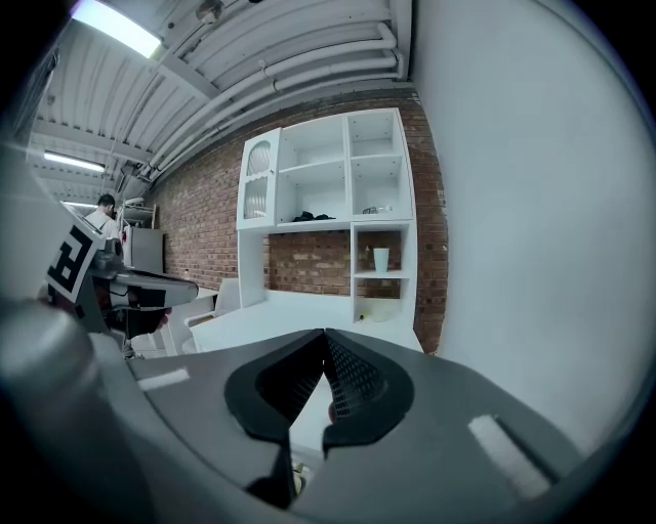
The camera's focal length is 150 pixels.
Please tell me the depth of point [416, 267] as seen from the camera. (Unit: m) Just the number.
0.638
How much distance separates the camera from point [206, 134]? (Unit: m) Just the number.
1.253
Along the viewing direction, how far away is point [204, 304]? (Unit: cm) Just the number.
115.9
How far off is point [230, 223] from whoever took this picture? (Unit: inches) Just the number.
52.6
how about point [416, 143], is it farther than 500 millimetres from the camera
yes
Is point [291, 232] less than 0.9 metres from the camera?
no
